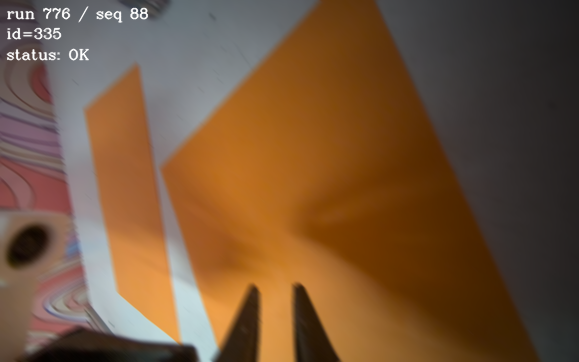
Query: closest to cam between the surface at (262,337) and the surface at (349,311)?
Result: The surface at (349,311)
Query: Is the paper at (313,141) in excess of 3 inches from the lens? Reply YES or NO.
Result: YES
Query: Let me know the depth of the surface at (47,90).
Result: 19.3 inches
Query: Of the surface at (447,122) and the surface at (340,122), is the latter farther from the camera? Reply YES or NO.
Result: YES
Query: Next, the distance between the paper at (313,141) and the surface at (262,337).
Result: 5.7 inches
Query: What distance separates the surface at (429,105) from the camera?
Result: 3.2 inches
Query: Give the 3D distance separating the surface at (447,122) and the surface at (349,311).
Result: 3.9 inches
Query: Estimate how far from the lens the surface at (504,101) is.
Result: 2.7 inches
